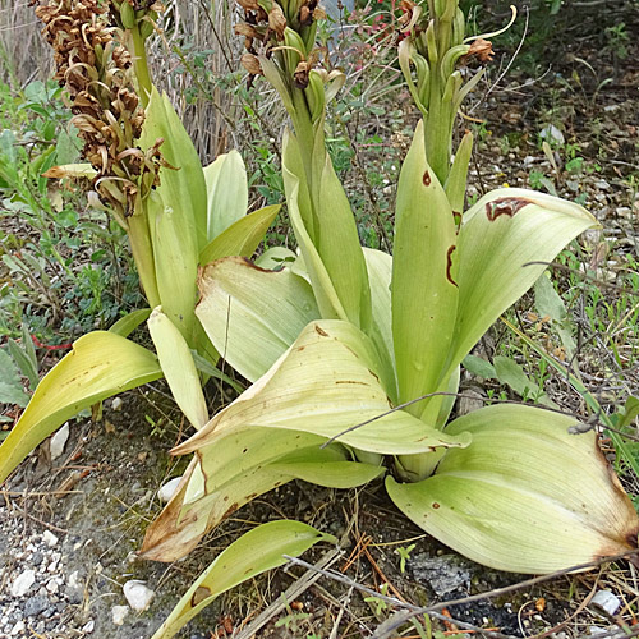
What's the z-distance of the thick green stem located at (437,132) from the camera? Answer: I'd estimate 65.6 centimeters.
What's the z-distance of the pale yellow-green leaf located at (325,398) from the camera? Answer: I'd estimate 62.1 centimeters.
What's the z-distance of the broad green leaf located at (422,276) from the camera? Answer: I'd estimate 67.0 centimeters.
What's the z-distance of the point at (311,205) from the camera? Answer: I'd estimate 70.3 centimeters.
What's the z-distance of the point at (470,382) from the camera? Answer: I'd estimate 85.5 centimeters.
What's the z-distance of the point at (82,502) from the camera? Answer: I'd estimate 80.3 centimeters.
